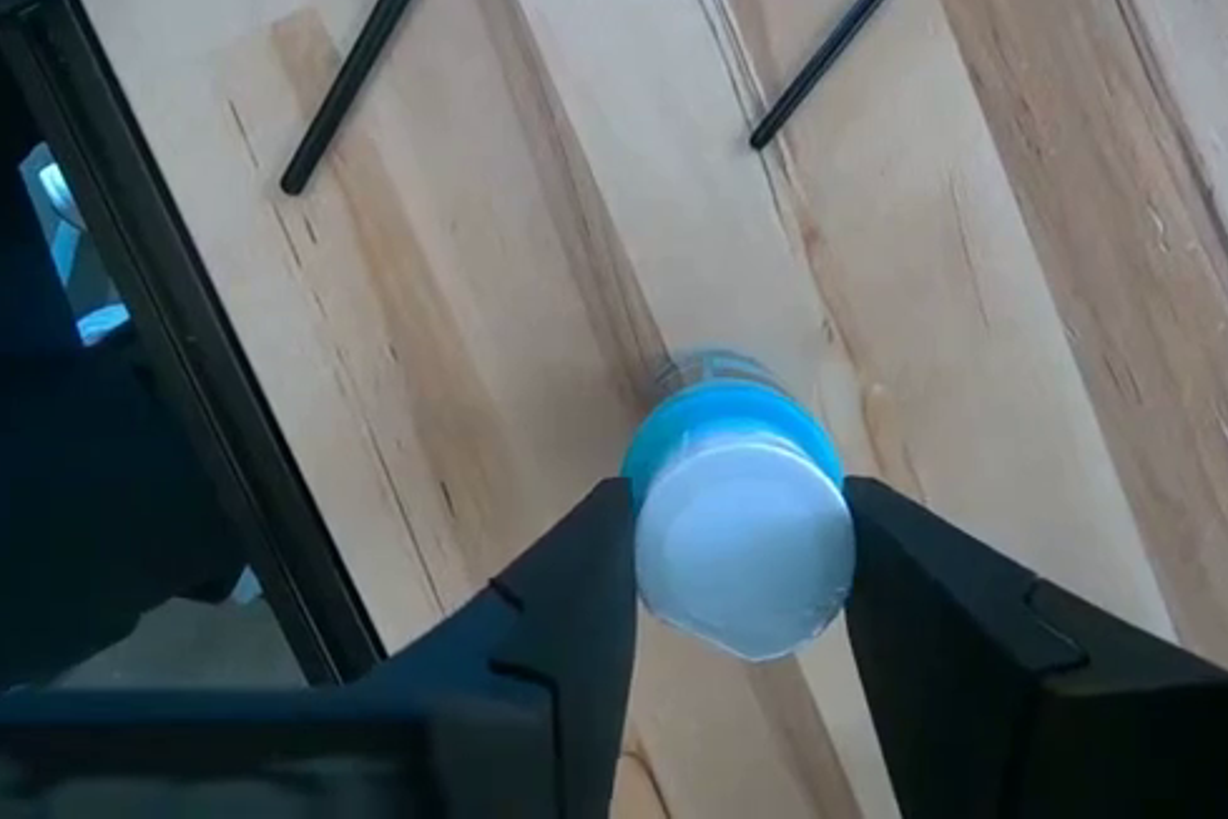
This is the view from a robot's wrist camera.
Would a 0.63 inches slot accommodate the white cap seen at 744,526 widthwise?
no
